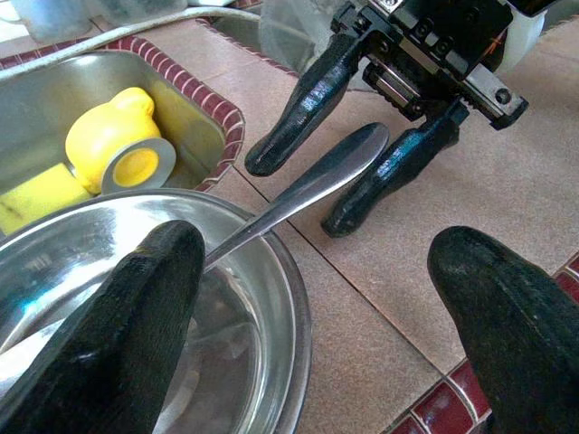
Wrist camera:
Q1. Depth ordering question: the spot at pixel (393, 408) in front of the spot at pixel (146, 125) relative to the camera?
A1. Yes.

Q2. depth from camera for the spot at pixel (308, 116)
Answer in a sentence.
A2. The depth is 161 millimetres.

Q3. Depth estimate for the spot at pixel (341, 70), please. Tell me briefly.
A3. Roughly 159 millimetres from the viewpoint.

Q4. Of the spot at pixel (34, 250) and the spot at pixel (252, 420), which one is farther from the camera? Answer in a sentence.
A4. I'd go with the spot at pixel (34, 250).

Q5. What distance separates the spot at pixel (563, 159) from the camera? Tell me briefly.
A5. Roughly 213 millimetres.

